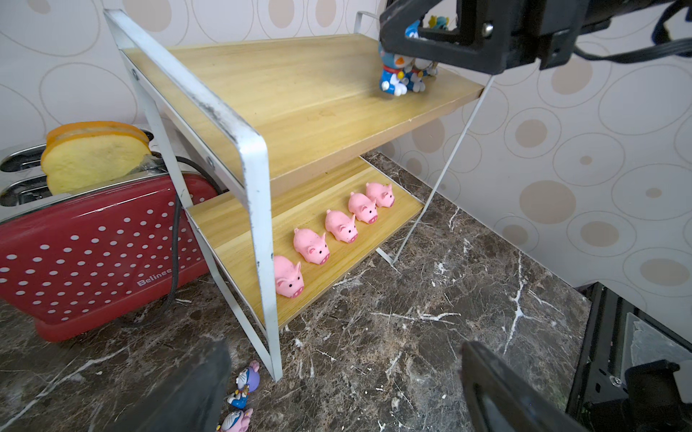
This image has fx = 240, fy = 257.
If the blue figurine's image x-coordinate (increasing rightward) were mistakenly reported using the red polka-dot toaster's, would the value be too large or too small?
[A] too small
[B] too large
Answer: A
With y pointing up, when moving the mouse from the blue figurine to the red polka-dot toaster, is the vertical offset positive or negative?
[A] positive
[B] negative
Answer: B
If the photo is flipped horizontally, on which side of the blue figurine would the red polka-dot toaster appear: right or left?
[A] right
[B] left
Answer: A
